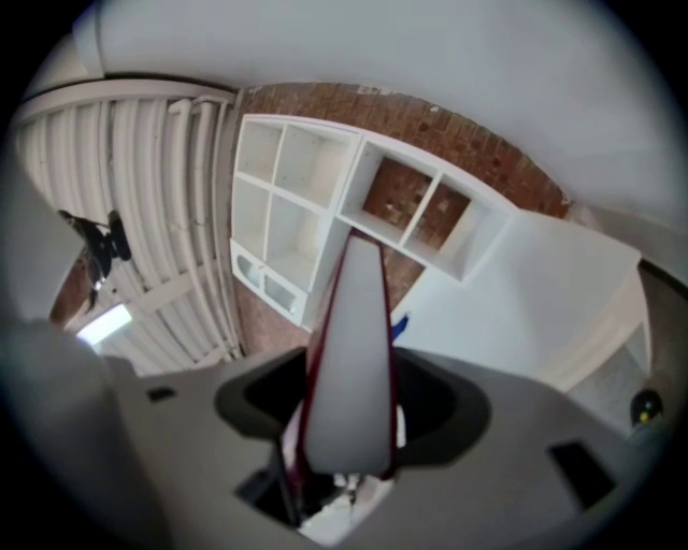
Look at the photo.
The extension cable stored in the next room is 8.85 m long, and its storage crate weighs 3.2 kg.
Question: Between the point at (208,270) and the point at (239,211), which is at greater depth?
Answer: The point at (208,270)

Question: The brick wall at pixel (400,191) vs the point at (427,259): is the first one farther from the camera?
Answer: Yes

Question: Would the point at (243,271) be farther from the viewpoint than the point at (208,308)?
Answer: No

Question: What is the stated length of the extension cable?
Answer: It is 8.85 m.

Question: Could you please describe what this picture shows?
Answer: The picture is a tilted wide-angle view from a gripper, showing a room with white cubby shelving in front of a brick wall.

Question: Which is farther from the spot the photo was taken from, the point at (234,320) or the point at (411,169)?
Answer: The point at (234,320)

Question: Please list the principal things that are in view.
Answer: In view are white shelving, brickwork, a white tabletop, a ridged ceiling, pipes and part of a gripper.

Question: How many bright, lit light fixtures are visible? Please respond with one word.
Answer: One

